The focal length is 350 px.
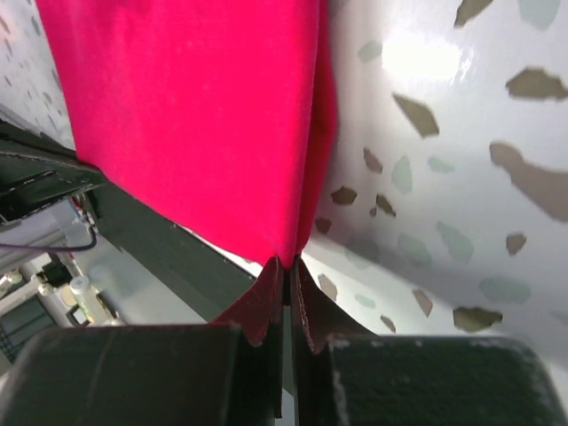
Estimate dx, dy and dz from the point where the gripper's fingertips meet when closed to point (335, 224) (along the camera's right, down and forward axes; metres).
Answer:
(0.022, -0.015, 0.008)

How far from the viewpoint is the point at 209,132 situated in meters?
0.163

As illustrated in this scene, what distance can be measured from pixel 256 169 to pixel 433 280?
8.4cm

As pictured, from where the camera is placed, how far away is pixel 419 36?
95 mm

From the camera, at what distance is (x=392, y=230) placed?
0.136m

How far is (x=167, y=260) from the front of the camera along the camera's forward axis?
33.9 cm

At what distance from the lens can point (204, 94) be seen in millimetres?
153

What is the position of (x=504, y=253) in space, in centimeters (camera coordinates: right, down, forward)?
(6.8, 1.1, 11.0)

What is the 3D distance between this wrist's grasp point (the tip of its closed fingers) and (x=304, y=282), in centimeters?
4.4

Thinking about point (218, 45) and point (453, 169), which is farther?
point (218, 45)

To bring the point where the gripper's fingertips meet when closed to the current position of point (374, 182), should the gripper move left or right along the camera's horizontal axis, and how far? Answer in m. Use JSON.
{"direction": "right", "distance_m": 0.033}

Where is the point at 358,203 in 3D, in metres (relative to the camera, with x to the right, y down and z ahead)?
(0.027, -0.006, 0.141)

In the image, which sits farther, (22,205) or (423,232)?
(22,205)

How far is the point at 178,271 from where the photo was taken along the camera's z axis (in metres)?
0.331

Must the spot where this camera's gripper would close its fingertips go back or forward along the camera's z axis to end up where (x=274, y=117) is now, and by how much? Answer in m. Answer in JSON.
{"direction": "back", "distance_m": 0.020}

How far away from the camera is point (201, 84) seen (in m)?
0.152

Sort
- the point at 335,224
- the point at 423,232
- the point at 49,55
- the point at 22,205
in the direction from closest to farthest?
1. the point at 423,232
2. the point at 335,224
3. the point at 22,205
4. the point at 49,55

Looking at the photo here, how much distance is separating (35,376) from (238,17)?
126 millimetres

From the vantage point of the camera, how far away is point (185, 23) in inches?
5.58

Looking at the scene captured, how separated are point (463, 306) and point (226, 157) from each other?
117 millimetres

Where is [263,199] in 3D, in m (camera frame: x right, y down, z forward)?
(-0.012, -0.008, 0.152)

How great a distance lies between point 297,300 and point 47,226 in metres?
0.806

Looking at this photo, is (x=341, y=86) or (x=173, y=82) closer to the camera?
(x=341, y=86)

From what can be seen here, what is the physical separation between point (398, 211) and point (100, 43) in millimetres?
188

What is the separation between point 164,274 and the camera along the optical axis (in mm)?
369

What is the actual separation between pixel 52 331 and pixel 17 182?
287mm

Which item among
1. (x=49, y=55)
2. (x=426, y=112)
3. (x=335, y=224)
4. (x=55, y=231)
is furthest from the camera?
(x=55, y=231)
